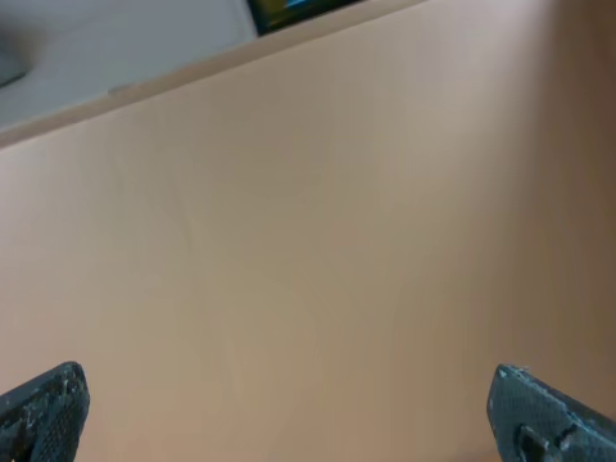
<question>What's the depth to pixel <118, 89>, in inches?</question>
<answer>29.1 in</answer>
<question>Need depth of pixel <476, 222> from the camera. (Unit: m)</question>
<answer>0.690 m</answer>
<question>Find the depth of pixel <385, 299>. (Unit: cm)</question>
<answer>69.9 cm</answer>
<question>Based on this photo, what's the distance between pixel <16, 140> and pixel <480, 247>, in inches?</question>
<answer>33.6 in</answer>
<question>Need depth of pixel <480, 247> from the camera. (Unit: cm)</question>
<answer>68.9 cm</answer>
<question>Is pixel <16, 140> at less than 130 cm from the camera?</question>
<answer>yes</answer>
